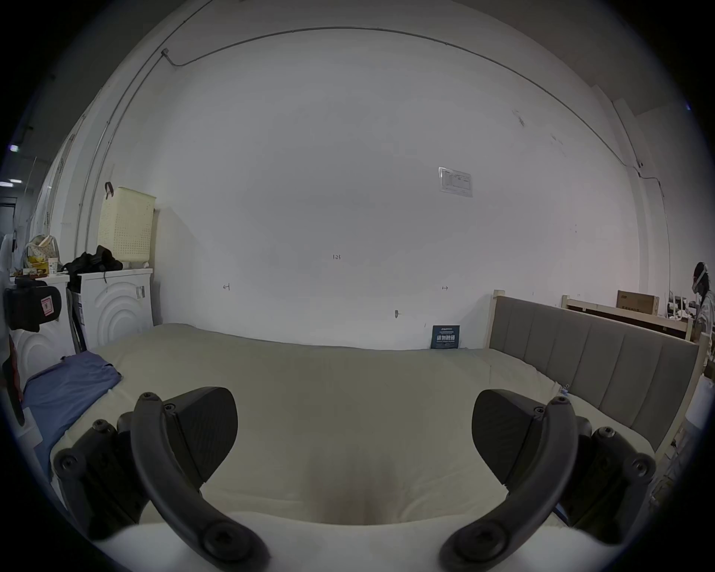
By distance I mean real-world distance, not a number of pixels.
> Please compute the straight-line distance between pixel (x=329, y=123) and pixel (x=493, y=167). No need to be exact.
approximately 43in
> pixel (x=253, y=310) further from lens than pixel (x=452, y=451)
yes
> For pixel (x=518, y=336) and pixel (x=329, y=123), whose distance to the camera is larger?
pixel (x=329, y=123)
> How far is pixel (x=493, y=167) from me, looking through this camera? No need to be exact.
approximately 42in
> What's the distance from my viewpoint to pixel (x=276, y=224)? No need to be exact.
approximately 42in
